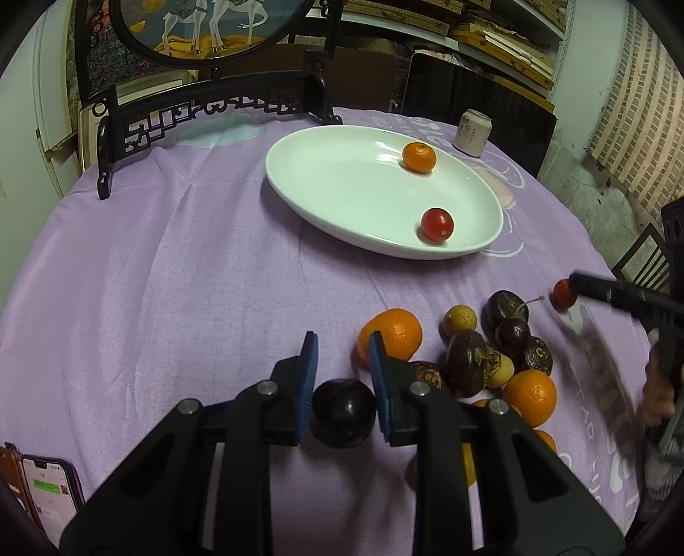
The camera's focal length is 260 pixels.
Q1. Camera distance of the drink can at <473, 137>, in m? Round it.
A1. 0.42 metres

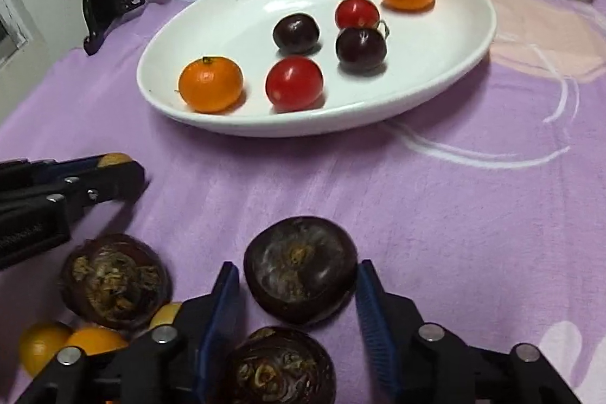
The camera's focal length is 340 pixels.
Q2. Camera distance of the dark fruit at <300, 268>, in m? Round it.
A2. 0.11 metres

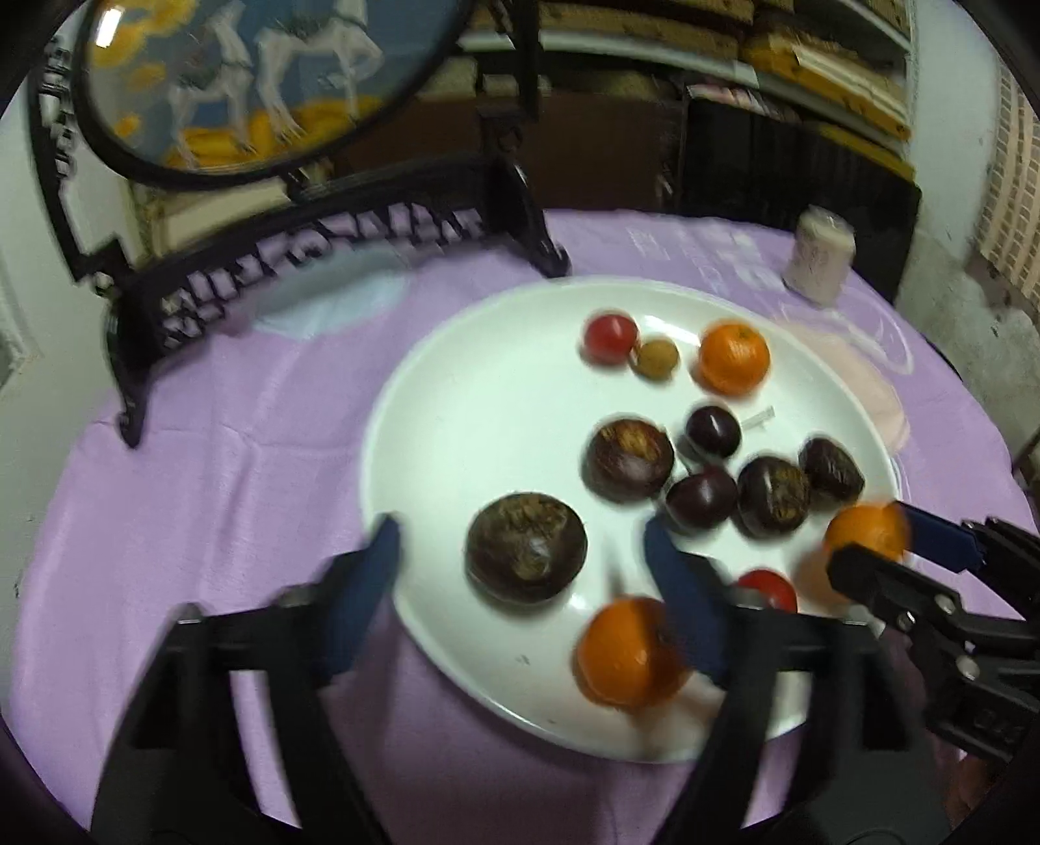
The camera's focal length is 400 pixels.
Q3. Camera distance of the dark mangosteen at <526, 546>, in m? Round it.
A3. 0.13 metres

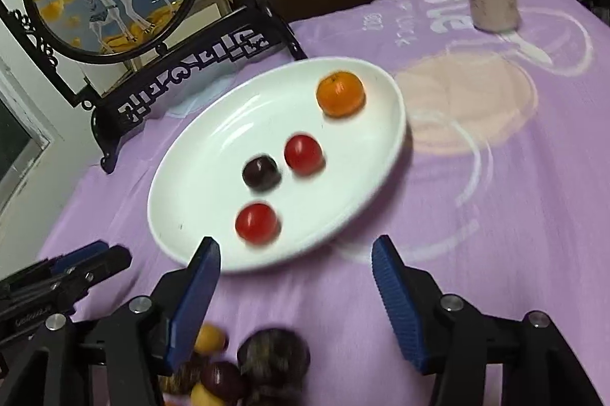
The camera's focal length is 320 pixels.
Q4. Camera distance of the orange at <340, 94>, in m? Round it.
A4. 0.28 metres

